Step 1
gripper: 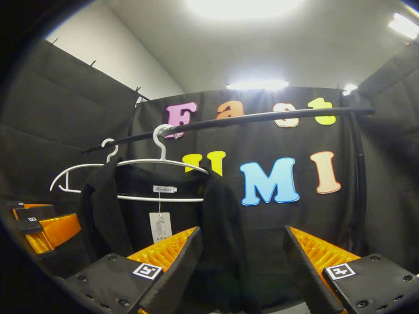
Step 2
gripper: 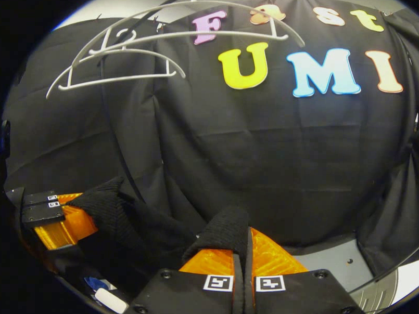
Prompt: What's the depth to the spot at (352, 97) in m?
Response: 0.519 m.

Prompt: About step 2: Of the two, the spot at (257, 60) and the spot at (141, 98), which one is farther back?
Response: The spot at (141, 98).

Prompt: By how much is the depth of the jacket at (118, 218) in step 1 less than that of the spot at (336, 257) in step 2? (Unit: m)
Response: 0.382 m.

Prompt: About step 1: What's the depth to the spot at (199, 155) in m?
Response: 1.139 m.

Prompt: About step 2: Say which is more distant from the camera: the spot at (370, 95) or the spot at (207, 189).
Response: The spot at (207, 189).

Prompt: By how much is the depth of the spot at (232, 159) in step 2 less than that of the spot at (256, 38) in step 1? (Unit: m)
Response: 0.782 m.

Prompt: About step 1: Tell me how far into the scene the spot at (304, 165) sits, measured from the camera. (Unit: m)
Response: 0.889 m.

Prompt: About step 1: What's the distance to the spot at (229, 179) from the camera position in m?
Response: 1.017 m.

